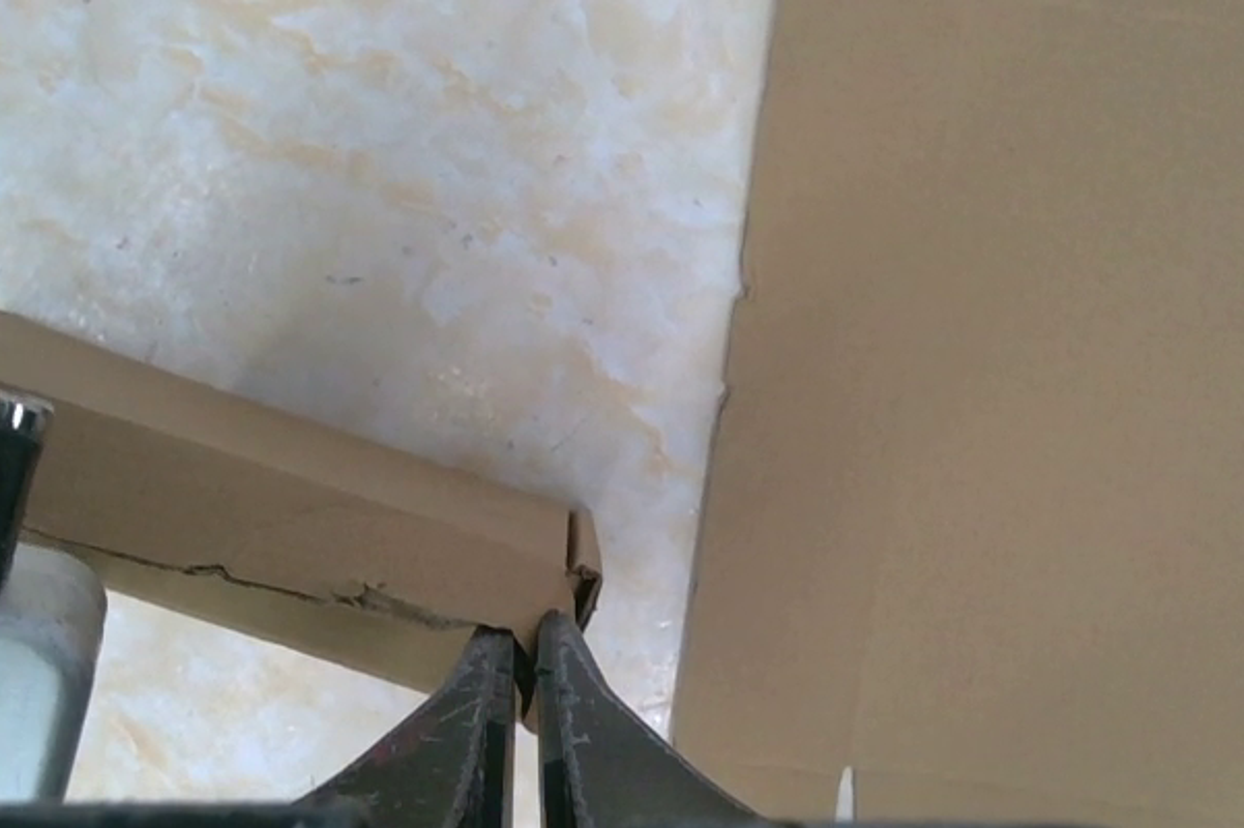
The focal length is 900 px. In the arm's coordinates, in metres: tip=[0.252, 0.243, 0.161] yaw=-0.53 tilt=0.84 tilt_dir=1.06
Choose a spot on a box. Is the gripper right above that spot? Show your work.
Box: pixel (1060, 611)
Where the gripper would land: (543, 553)
Gap right in the picture ≈ 0.171 m
Gap up in the picture ≈ -0.018 m
Picture right, in the arm's axes = (cos(yaw), sin(yaw)) = (cos(-0.53), sin(-0.53)) = (0.863, -0.506)
Picture up, in the arm's axes = (-sin(yaw), cos(yaw)) = (0.506, 0.863)
Move = gap right * picture right + gap up * picture up = 0.171 * (0.863, -0.506) + (-0.018) * (0.506, 0.863) = (0.138, -0.102) m
Goal = tip + move = (0.252, 0.243) + (0.138, -0.102) = (0.390, 0.141) m
Distance to move = sqrt(0.138^2 + (-0.102)^2) = 0.172 m
Lined up (within 0.02 m)? 0.172 >= 0.02, so no
